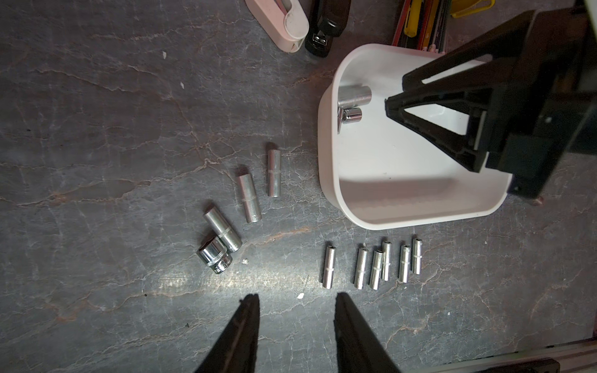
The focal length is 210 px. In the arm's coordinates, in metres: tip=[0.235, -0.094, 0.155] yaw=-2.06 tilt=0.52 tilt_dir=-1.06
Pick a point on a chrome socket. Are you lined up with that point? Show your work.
Chrome socket: pixel (220, 226)
Spot straight below the gripper: (257, 228)
Offset right in the picture: about -0.038 m
Offset up in the picture: about 0.008 m
Picture right, in the arm's axes = (cos(yaw), sin(yaw)) = (cos(-2.06), sin(-2.06)) = (-0.470, -0.883)
Picture up, in the arm's axes = (-sin(yaw), cos(yaw)) = (0.883, -0.470)
Move = offset right * picture right + offset up * picture up = -0.038 * (-0.470, -0.883) + 0.008 * (0.883, -0.470) = (0.025, 0.030) m
Target = tip + move = (0.235, -0.094) + (0.025, 0.030) = (0.260, -0.064) m
Distance to move = sqrt(0.025^2 + 0.030^2) = 0.039 m
Lined up (within 0.02 m)? 0.039 >= 0.02, so no
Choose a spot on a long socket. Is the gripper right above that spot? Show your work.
Long socket: pixel (330, 250)
Spot straight below the gripper: (257, 228)
Offset right in the picture: about 0.089 m
Offset up in the picture: about -0.032 m
Picture right, in the arm's axes = (cos(yaw), sin(yaw)) = (cos(-2.06), sin(-2.06)) = (-0.470, -0.883)
Picture up, in the arm's axes = (-sin(yaw), cos(yaw)) = (0.883, -0.470)
Move = offset right * picture right + offset up * picture up = 0.089 * (-0.470, -0.883) + (-0.032) * (0.883, -0.470) = (-0.070, -0.064) m
Target = tip + move = (0.235, -0.094) + (-0.070, -0.064) = (0.165, -0.158) m
Distance to move = sqrt((-0.070)^2 + (-0.064)^2) = 0.095 m
Lined up (within 0.02 m)? 0.095 >= 0.02, so no
